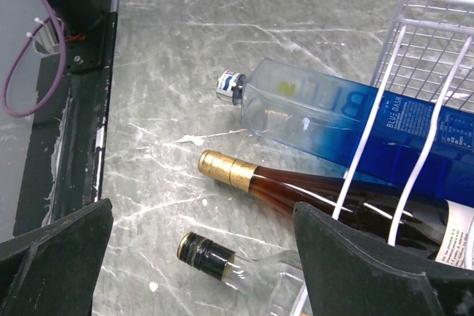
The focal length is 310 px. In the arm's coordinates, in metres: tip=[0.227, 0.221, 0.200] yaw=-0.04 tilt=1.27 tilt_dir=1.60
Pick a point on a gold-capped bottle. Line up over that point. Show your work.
Gold-capped bottle: at (276, 188)
Going straight down, the gripper lands at: (248, 258)
Gap right in the image ~ 0.035 m
Gap up in the image ~ 0.058 m
Image right, in the arm's axes = (cos(yaw), sin(yaw)) = (cos(-0.04), sin(-0.04)) = (0.999, -0.040)
Image up, in the arm's axes = (-sin(yaw), cos(yaw)) = (0.040, 0.999)
Move = gap right * image right + gap up * image up = 0.035 * (0.999, -0.040) + 0.058 * (0.040, 0.999) = (0.037, 0.057) m
New position = tip + move = (0.227, 0.221) + (0.037, 0.057) = (0.264, 0.278) m
Length of the move = sqrt(0.037**2 + 0.057**2) = 0.068 m
Lined up to begin with (within 0.02 m)? 0.068 >= 0.02, so no
